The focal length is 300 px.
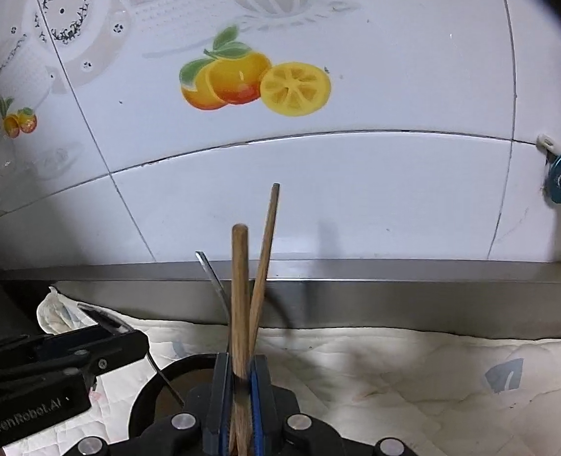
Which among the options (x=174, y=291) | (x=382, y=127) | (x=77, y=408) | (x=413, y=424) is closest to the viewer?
(x=77, y=408)

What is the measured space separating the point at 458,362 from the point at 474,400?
47 millimetres

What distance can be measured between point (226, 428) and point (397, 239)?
205 mm

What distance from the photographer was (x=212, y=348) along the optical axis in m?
0.310

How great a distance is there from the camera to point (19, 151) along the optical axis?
237mm

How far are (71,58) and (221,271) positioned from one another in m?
0.239

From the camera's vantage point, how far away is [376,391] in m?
0.251

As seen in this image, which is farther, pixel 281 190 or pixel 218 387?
pixel 281 190

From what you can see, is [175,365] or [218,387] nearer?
[218,387]

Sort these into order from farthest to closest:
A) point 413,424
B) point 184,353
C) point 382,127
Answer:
point 184,353 → point 413,424 → point 382,127

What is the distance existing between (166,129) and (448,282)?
0.829 ft

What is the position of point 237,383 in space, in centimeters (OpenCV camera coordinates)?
(-1.6, 6.0, 10.5)

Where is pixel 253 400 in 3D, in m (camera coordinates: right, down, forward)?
(-0.008, 0.055, 0.085)

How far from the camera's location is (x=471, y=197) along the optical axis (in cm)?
20.0

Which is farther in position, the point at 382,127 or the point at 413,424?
the point at 413,424

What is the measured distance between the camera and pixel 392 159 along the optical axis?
19.9 cm

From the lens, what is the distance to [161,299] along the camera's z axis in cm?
29.7

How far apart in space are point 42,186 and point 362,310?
36.4 centimetres

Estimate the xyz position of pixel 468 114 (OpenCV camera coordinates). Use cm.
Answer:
(12.8, -8.3, 16.6)

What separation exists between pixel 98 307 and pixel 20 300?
191 mm

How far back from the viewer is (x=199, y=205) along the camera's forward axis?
25.2 cm

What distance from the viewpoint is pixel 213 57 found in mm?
176

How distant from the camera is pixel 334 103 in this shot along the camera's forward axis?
18.5cm
